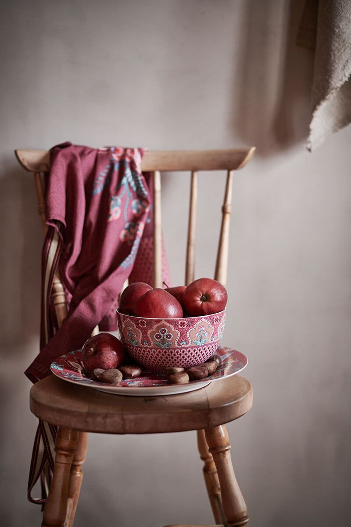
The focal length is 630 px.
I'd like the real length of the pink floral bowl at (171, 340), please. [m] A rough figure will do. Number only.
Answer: 0.14
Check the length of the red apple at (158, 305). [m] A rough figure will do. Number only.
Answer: 0.06
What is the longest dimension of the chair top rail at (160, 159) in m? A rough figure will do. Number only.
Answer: 0.43
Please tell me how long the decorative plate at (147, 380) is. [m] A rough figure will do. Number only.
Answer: 0.26
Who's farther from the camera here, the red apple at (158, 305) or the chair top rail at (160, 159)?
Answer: chair top rail
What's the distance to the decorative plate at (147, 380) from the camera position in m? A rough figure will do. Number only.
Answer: 0.86
